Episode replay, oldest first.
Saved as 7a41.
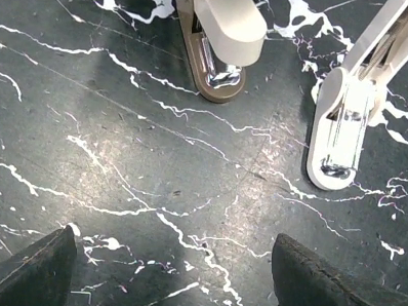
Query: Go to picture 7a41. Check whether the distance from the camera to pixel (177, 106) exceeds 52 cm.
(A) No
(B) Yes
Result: A
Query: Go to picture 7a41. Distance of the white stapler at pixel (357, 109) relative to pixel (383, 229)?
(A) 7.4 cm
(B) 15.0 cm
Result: A
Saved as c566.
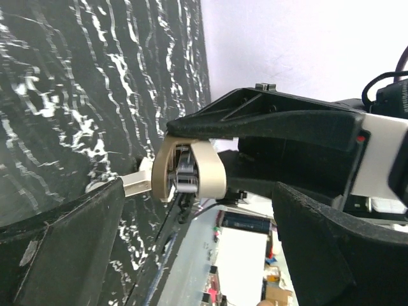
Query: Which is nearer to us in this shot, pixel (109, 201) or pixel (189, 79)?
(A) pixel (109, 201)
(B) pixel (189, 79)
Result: A
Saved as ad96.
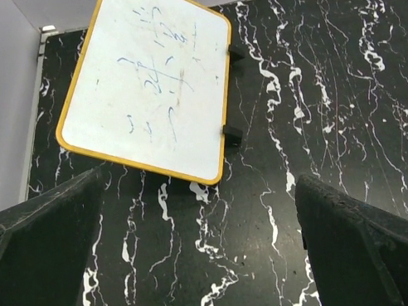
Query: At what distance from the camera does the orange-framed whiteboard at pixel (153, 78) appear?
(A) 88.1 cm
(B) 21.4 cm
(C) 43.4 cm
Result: C
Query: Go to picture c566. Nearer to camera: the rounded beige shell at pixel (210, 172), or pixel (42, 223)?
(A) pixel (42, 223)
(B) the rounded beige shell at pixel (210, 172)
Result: A
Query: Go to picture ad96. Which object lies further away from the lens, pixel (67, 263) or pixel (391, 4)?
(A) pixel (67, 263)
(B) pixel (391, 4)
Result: B
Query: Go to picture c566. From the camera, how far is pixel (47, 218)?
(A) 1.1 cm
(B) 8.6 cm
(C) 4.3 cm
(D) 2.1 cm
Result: B
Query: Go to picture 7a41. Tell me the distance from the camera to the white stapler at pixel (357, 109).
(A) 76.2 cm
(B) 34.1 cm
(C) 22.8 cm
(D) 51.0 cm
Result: C
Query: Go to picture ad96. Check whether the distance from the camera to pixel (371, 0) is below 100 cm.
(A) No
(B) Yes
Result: B
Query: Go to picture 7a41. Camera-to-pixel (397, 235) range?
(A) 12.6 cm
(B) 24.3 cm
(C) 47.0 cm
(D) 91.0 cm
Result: B
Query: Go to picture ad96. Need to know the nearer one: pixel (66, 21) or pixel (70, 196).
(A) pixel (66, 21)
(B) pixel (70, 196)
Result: B
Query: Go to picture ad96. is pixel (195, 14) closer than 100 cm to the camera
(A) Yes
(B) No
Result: A
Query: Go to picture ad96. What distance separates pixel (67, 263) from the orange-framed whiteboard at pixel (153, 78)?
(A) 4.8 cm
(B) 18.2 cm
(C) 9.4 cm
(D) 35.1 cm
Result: D
